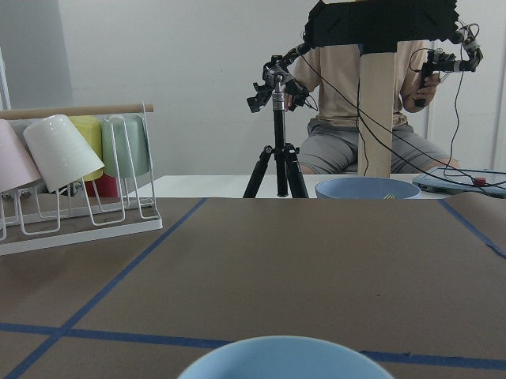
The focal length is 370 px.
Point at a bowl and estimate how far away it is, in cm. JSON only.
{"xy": [356, 187], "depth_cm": 80.0}
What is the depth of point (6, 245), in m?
0.457
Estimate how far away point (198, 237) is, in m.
0.489
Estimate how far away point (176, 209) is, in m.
0.617
